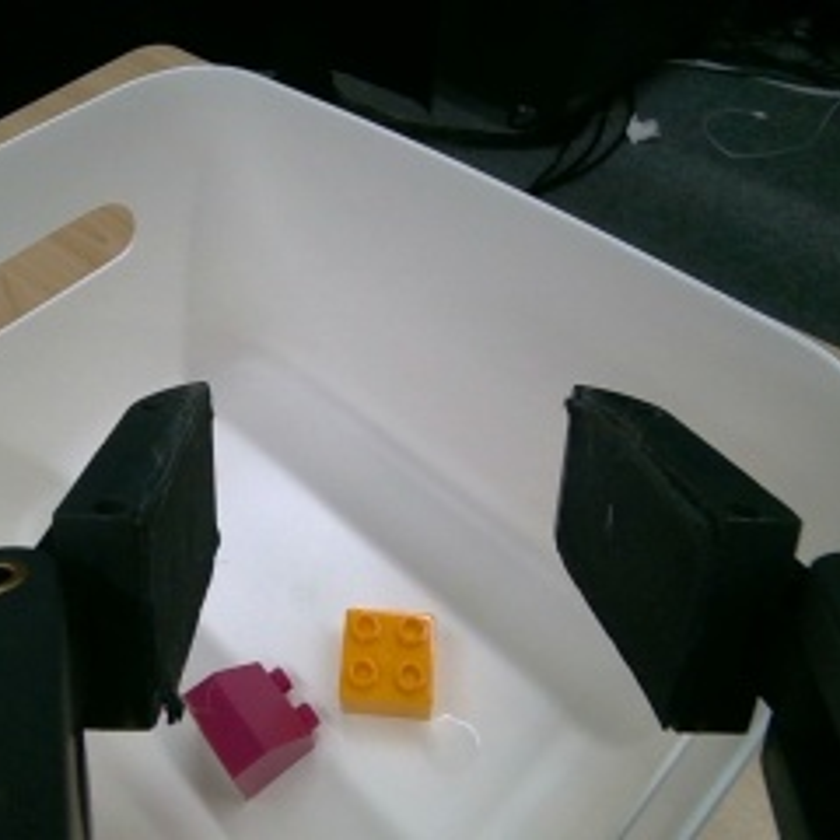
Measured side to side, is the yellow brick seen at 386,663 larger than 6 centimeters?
no
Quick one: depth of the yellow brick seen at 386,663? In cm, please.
25.9 centimeters
